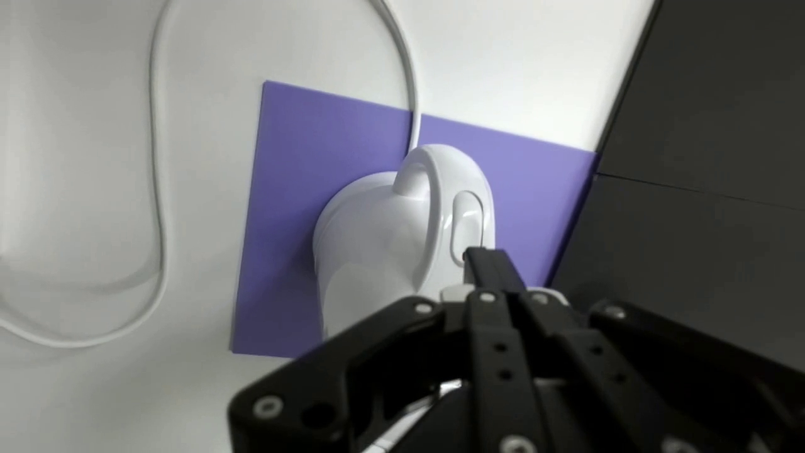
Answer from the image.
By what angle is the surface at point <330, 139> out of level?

1°

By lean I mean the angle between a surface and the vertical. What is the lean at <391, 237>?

9°

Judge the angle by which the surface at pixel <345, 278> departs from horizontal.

79°

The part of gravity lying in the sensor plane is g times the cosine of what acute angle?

64°

